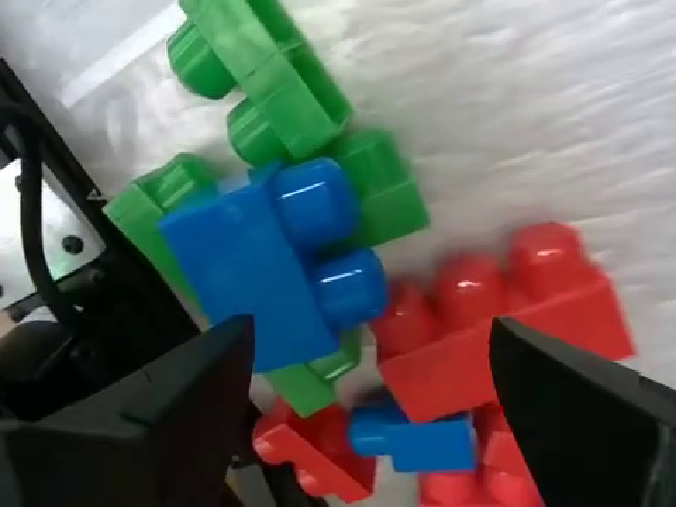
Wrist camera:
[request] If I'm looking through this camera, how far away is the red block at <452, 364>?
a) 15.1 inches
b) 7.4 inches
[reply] b
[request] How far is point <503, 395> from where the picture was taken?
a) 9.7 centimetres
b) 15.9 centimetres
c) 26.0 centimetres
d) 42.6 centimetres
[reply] a
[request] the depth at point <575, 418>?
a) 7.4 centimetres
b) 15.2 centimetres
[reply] a
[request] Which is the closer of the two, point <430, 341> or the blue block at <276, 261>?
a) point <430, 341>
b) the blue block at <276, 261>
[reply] b
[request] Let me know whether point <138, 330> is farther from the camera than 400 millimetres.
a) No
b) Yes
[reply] a
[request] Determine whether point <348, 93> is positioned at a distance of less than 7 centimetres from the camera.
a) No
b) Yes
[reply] a
